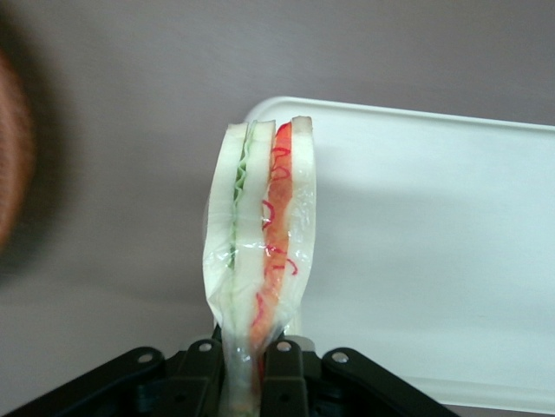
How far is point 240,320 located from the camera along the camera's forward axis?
0.12 metres

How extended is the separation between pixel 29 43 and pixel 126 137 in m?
0.10

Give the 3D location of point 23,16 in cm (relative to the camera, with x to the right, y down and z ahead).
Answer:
(-19.3, -14.8, 25.3)

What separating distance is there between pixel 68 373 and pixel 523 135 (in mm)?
471

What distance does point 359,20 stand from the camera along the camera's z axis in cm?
25.3

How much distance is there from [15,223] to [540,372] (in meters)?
0.51

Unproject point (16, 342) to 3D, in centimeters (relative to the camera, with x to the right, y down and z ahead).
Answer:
(-25.7, 12.6, 32.7)

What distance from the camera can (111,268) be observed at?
30.6cm

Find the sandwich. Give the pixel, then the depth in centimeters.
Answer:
(259, 235), 13.1 centimeters

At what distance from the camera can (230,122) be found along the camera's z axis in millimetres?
273

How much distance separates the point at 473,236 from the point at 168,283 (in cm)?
27.7

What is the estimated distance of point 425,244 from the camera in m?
0.30

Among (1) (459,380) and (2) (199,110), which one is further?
(1) (459,380)

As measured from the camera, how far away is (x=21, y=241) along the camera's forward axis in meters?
0.30

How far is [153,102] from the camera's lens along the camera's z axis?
270mm

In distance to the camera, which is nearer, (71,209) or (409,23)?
(409,23)

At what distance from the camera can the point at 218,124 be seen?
0.27 m
